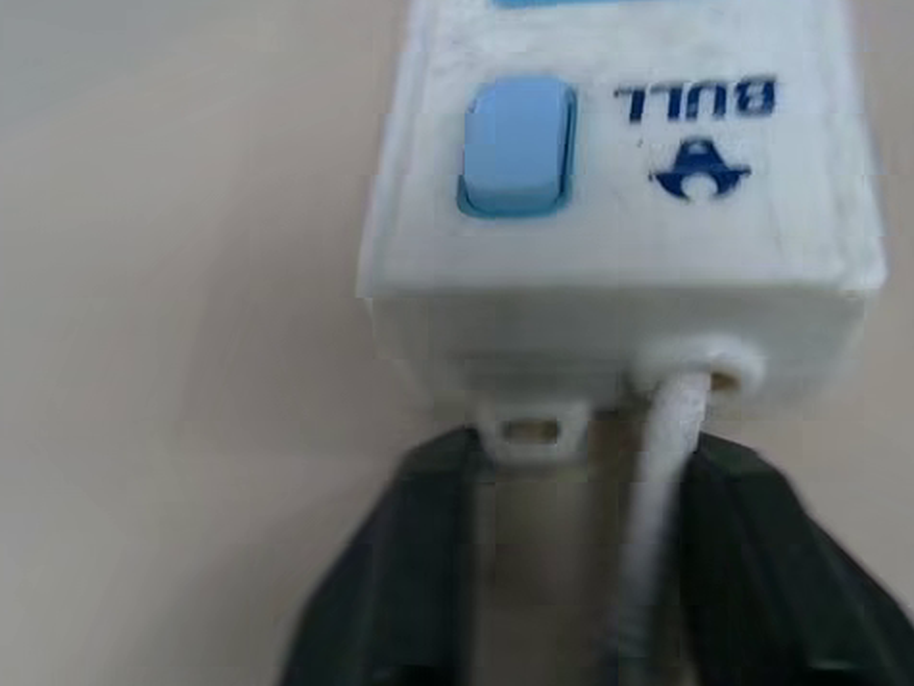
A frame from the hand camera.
**Question:** To centre the power strip in the frame, would a right or left pan of the camera help? Format: JSON
**Answer:** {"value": "right"}

**Question:** If the robot was trying to centre the power strip, did its aim overshoot to the left? Format: JSON
**Answer:** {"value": "yes"}

